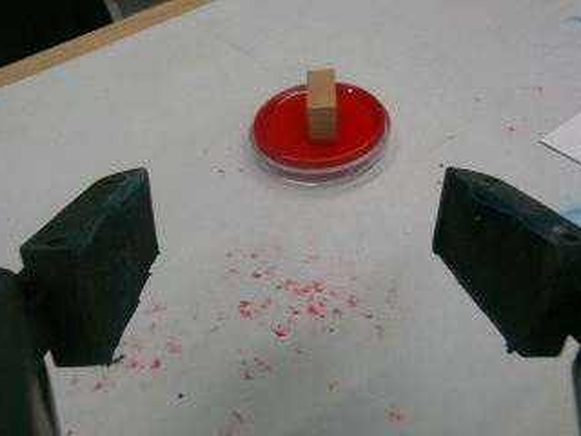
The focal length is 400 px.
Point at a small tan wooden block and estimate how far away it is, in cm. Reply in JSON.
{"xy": [322, 95], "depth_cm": 20.7}
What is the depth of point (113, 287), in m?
0.08
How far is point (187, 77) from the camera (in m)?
0.31
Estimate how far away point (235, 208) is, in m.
0.21
